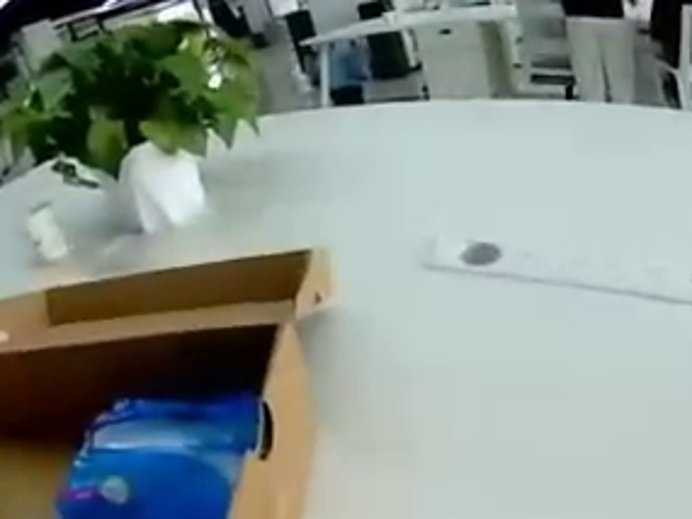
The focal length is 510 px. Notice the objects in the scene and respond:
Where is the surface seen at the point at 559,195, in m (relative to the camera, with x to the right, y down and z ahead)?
(0.247, -0.077, 0.548)

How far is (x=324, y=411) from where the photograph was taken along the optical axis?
334 millimetres

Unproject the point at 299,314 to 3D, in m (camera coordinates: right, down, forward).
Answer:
(-0.025, 0.030, 0.281)

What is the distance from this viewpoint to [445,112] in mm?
937

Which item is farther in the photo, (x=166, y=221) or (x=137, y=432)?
(x=166, y=221)

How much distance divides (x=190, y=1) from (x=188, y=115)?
6.11 meters

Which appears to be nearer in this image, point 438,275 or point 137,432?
point 137,432

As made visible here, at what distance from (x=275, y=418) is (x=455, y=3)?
5.22 metres

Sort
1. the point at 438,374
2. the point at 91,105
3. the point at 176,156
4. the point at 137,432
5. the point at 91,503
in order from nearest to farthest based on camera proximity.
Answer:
the point at 91,503
the point at 137,432
the point at 438,374
the point at 91,105
the point at 176,156

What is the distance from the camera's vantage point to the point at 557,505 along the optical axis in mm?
238

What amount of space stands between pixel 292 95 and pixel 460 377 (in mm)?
5272

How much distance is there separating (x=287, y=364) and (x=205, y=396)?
0.06 m

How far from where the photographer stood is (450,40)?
9.438ft

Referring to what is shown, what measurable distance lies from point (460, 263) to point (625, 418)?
0.22m

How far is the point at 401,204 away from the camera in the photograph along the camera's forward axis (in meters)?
0.60

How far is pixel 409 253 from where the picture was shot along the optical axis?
49.7cm

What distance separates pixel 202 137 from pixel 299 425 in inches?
19.07

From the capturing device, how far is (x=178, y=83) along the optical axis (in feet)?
1.95

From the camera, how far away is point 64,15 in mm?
5043

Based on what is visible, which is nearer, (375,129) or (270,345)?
(270,345)

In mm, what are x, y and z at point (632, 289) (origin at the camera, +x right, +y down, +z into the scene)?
(245, 16, 383)

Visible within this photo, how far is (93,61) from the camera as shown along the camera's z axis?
0.51 metres

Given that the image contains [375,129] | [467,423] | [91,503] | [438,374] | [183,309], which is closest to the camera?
[91,503]
